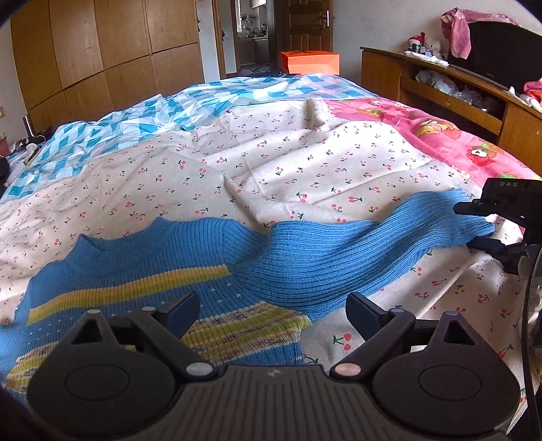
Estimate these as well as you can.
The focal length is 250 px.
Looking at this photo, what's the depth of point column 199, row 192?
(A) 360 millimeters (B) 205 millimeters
A
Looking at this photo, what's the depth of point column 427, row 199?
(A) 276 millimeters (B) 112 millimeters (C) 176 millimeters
A
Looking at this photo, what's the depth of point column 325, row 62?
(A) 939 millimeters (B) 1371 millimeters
A
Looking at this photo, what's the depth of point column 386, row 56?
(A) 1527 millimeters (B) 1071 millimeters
B
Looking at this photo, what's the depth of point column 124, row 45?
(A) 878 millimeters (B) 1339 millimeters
B
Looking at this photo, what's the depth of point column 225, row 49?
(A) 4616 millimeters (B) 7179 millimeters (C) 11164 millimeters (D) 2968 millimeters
D
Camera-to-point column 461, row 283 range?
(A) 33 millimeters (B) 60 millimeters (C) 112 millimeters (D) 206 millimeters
D
